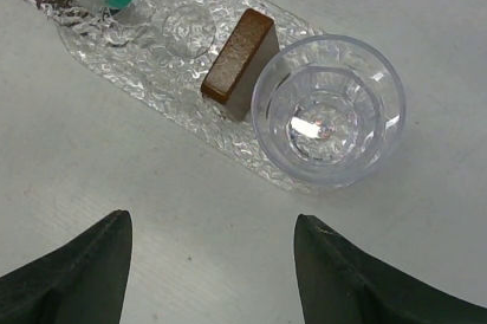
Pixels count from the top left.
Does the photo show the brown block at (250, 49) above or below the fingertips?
above
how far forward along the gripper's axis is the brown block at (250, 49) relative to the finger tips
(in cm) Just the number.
14.9
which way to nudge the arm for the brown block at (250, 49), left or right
right
